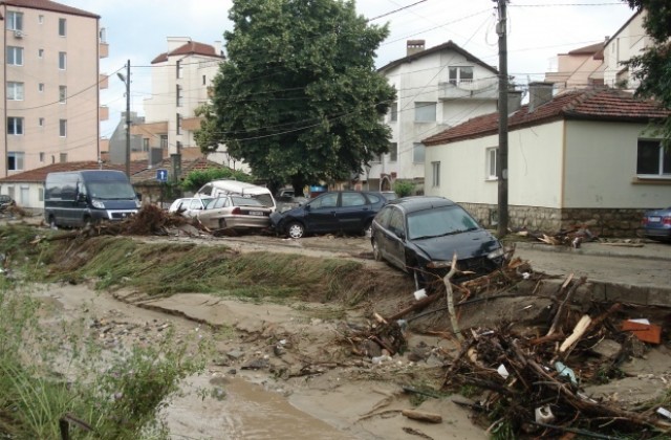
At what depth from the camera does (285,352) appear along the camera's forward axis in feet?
34.2

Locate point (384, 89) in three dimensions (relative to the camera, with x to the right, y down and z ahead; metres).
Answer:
(2.32, -6.22, 34.31)

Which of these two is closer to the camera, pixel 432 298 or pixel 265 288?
pixel 432 298

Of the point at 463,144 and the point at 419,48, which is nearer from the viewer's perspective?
the point at 463,144

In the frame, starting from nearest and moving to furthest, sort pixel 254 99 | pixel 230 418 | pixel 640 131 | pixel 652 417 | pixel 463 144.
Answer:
pixel 652 417 → pixel 230 418 → pixel 640 131 → pixel 463 144 → pixel 254 99

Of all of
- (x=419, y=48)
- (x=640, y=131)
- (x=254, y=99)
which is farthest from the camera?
(x=419, y=48)

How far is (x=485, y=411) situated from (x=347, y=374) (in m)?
2.28

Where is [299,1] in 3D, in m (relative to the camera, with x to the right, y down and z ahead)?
(-1.70, -10.26, 33.81)

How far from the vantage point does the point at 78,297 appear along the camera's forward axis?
16641 mm

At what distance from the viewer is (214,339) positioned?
11.3m

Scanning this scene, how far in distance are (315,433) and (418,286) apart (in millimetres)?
4669

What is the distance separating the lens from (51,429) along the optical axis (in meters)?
4.80

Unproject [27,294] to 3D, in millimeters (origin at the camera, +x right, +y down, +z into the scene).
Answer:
(-2979, 726, 6973)

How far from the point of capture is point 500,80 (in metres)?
19.9

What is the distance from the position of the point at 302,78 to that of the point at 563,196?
633 inches

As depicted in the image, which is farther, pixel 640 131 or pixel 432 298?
pixel 640 131

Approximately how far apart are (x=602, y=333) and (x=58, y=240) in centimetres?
1876

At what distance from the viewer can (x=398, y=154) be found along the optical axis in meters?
52.6

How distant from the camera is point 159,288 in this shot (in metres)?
15.5

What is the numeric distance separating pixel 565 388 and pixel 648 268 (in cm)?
798

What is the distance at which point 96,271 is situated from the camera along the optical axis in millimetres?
18781

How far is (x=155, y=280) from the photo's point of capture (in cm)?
1630

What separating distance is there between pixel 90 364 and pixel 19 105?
195 ft
